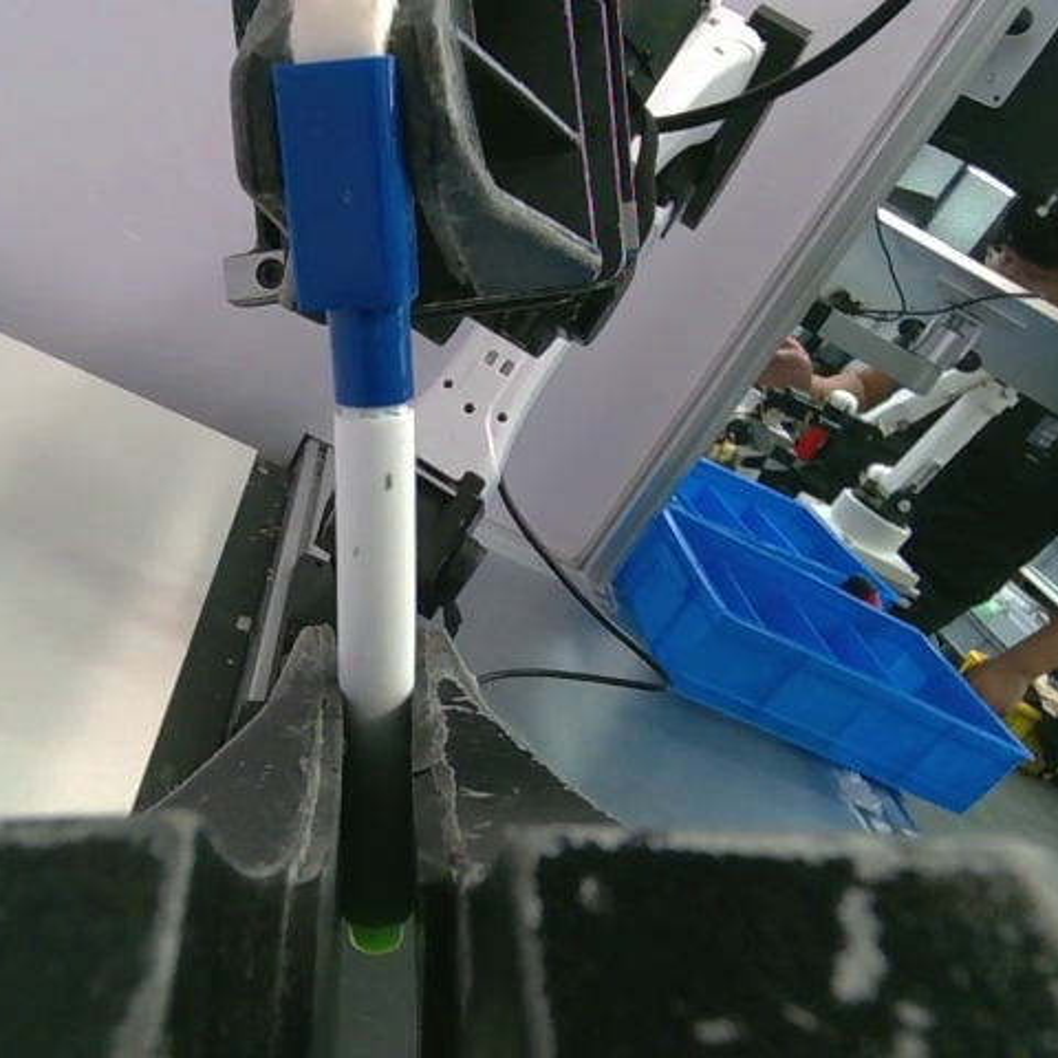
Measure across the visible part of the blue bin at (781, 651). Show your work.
Actual size: about 36.6 cm
Edges: (623, 571), (1012, 768)
Size in the image = sqrt((1012 - 623)^2 + (768 - 571)^2) = 436 px
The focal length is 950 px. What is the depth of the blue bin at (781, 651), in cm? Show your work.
Distance from the camera = focal length * actual size / size in the image = 950 * 36.6 / 436 = 79.7 cm
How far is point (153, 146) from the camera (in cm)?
74.6
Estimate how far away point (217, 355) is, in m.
0.82
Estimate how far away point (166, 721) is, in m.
0.49
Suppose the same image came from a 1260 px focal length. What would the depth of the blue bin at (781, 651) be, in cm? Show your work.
Distance from the camera = focal length * actual size / size in the image = 1260 * 36.6 / 436 = 105.8 cm
